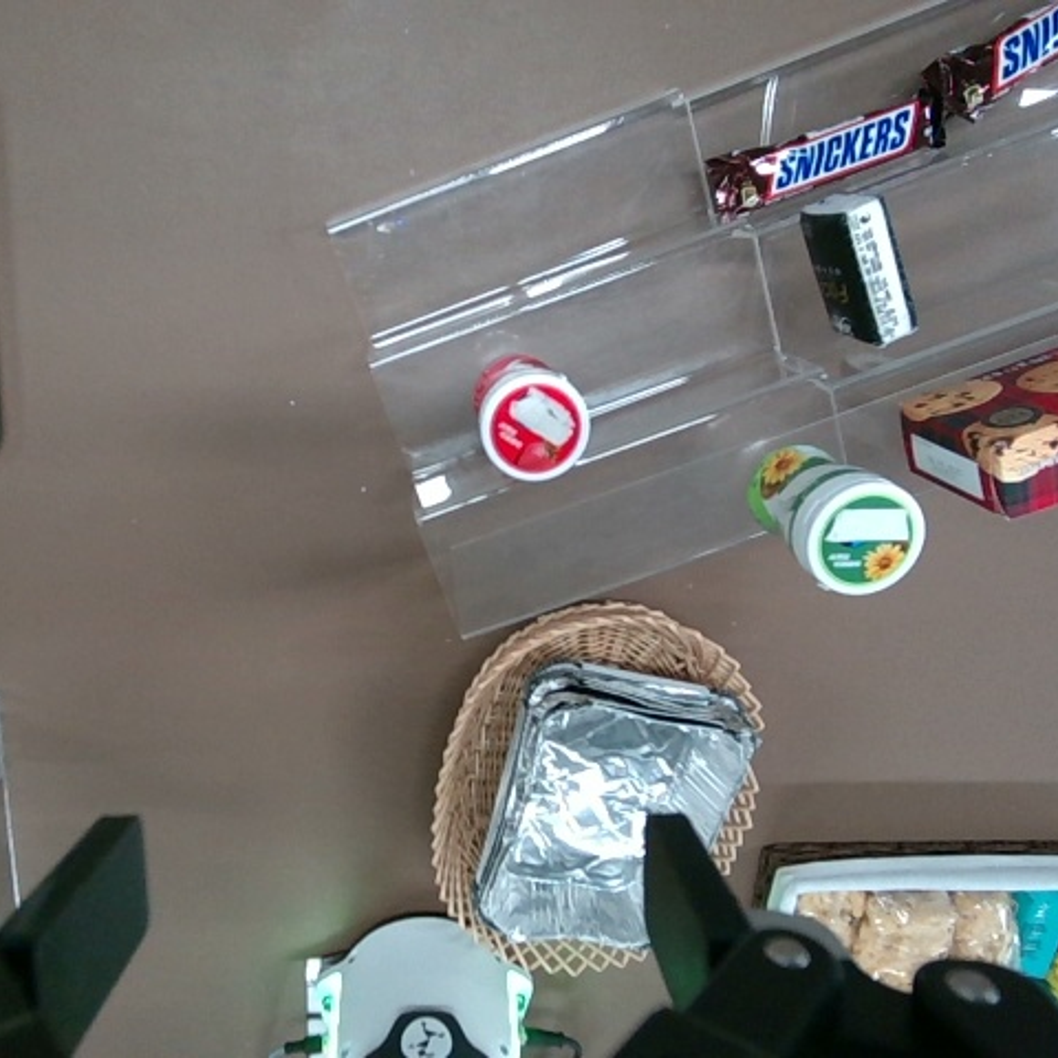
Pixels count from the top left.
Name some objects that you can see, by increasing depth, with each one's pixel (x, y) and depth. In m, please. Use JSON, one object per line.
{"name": "white jar", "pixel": [854, 530], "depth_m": 0.378}
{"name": "red white small jar", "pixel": [534, 426], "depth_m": 0.417}
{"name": "black white small box", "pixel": [849, 239], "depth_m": 0.420}
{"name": "chocolate bar", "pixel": [741, 181], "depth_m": 0.474}
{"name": "silver foil package", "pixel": [596, 750], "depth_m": 0.567}
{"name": "round wicker basket", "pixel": [644, 640], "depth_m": 0.618}

